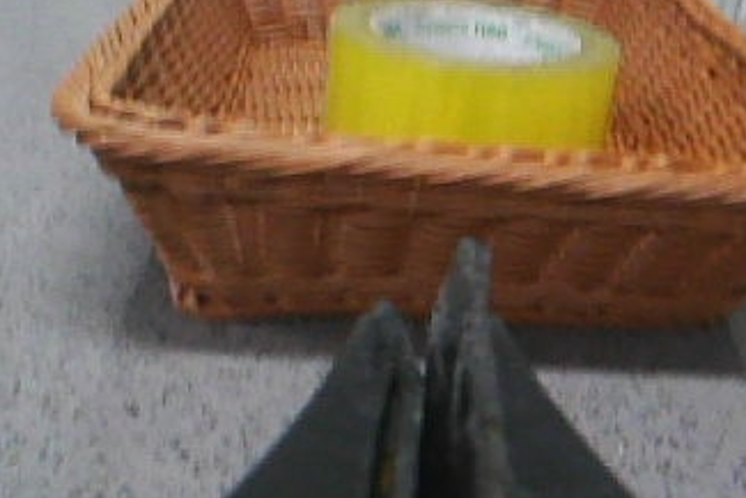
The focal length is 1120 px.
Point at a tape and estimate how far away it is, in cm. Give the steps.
Location: (473, 67)
Endpoints: (329, 64), (616, 81)
Size in the image = √((616 − 329)² + (81 − 64)²) = 288 px
True size ≈ 10.5 cm
Depth = focal length × true size / size in the image = 1120 × 10.5 / 288 = 40.8 cm
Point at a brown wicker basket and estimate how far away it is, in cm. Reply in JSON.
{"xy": [258, 164], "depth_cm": 28.6}
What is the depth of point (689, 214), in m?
0.305
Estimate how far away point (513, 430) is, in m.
0.090
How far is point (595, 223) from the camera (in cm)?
30.8
